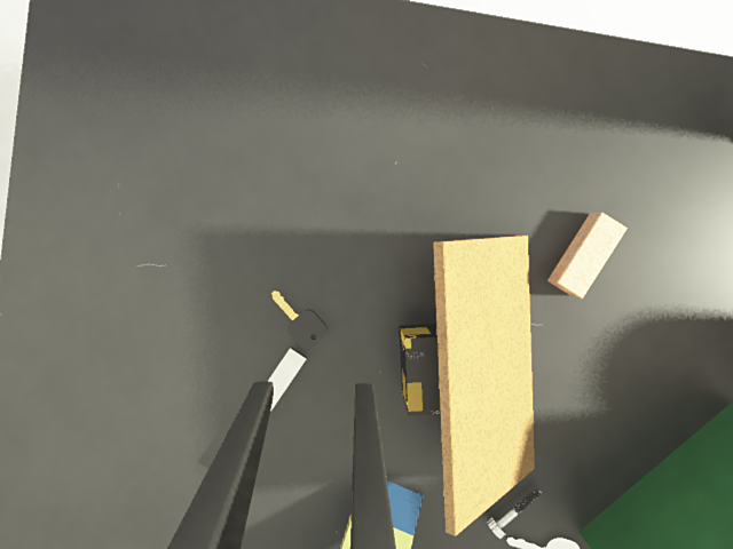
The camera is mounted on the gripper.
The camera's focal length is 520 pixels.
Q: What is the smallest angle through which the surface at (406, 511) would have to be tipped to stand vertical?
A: 50 degrees
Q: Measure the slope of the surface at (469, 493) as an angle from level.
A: 47 degrees
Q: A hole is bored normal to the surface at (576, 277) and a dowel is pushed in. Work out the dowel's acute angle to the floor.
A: 90 degrees
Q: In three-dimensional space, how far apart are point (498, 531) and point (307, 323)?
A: 0.196 m
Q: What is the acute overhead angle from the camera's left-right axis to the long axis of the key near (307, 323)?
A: 49 degrees
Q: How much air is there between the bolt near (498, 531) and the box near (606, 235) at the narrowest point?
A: 0.137 m
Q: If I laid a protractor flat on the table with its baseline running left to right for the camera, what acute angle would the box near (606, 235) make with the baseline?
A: 59 degrees
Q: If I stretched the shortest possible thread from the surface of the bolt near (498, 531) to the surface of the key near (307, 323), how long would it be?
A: 0.175 m
